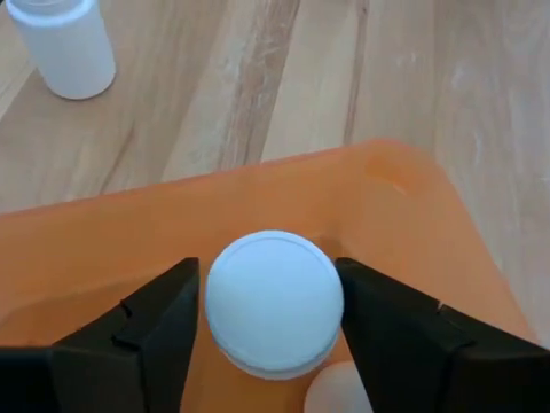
Tell me how wide the round white cap at (272, 287) is. [centimetres]
=> 3.4 cm
